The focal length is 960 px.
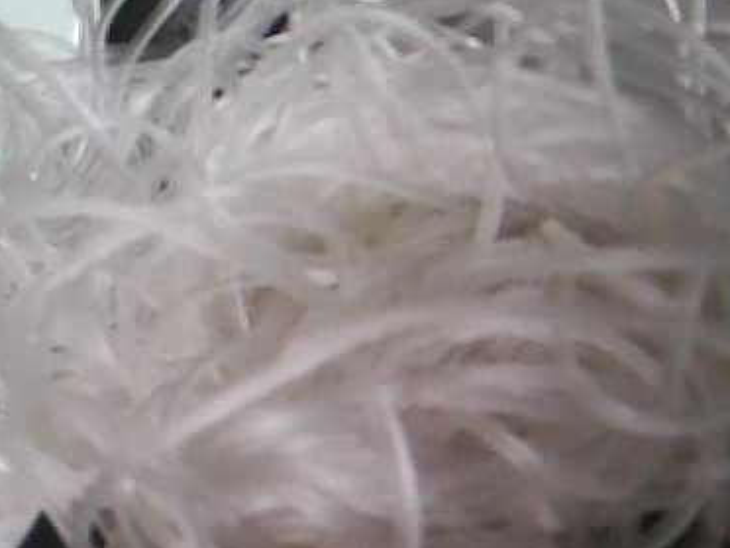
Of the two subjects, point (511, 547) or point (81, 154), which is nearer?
point (511, 547)

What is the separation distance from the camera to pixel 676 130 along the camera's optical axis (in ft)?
0.360

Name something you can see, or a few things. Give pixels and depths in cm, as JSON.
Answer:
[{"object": "vermicelli", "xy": [340, 301], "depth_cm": 9.2}]

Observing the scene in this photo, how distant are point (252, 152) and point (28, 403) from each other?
35 mm

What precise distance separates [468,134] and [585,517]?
42mm

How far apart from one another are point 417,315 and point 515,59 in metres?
0.037

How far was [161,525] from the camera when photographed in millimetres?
84

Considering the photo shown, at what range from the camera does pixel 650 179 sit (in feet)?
0.339

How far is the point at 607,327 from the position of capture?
92 mm

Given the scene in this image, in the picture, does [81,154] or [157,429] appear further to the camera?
[81,154]

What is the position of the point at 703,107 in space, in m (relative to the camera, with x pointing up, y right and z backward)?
(0.026, 0.054, -0.157)

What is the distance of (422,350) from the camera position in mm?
89

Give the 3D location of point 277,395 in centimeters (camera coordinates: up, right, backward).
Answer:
(-1.1, -0.8, -8.6)

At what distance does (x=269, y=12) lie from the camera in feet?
0.477

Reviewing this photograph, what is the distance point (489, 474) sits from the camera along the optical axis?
0.087m

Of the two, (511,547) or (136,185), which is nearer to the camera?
(511,547)

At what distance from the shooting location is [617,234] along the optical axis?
0.104 meters
